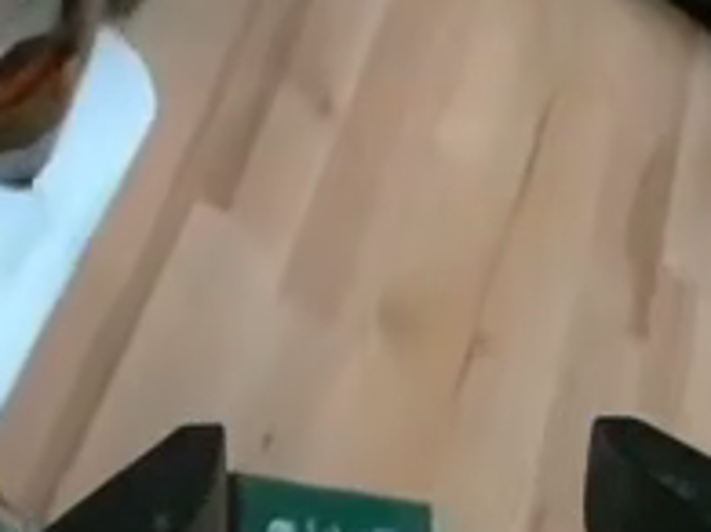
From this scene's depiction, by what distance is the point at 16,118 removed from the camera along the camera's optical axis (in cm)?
26.5

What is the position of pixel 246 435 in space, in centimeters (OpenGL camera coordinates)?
(-4.0, -6.2, -42.9)

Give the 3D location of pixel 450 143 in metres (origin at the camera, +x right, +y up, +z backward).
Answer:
(0.042, 0.055, -0.538)

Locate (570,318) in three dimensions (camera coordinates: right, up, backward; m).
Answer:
(0.096, -0.024, -0.538)

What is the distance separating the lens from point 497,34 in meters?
0.58

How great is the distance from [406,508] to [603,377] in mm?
154

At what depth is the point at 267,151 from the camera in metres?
0.48

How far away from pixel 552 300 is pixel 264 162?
0.15m

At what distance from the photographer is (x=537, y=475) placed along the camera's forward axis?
0.49 m

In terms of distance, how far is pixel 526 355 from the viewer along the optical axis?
51.7cm

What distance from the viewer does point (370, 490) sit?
44.8 centimetres

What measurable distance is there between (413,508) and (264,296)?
0.10m

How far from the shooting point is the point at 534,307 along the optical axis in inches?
20.80

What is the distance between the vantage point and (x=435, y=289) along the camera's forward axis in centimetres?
50.2

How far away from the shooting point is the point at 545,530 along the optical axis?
19.10 inches
